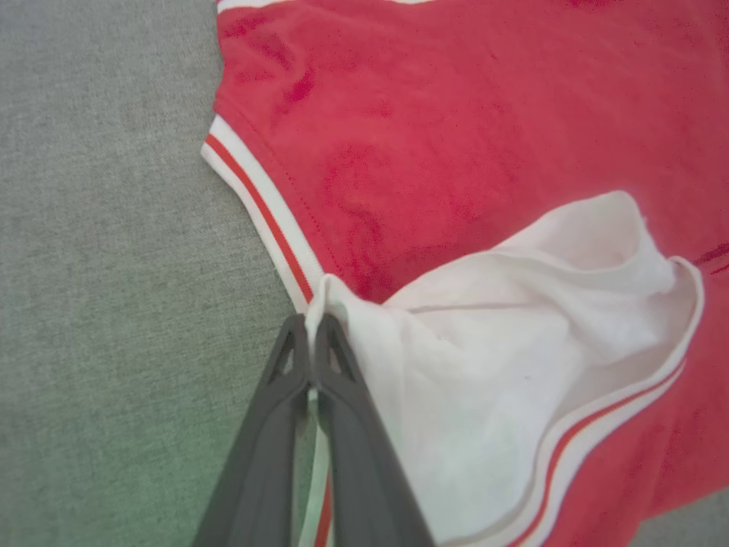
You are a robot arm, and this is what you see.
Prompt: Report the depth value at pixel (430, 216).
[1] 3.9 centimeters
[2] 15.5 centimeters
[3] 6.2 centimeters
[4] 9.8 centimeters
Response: [2]

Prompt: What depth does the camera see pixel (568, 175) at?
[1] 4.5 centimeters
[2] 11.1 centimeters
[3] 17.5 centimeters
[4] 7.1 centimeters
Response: [3]

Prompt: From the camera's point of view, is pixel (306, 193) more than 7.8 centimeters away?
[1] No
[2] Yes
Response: [2]

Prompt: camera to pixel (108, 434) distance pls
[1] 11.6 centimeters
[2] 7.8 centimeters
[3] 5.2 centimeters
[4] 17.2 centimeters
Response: [1]

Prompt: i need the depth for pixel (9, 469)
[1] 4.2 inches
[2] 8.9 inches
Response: [1]

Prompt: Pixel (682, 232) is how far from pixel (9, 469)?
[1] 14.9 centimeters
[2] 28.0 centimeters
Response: [2]

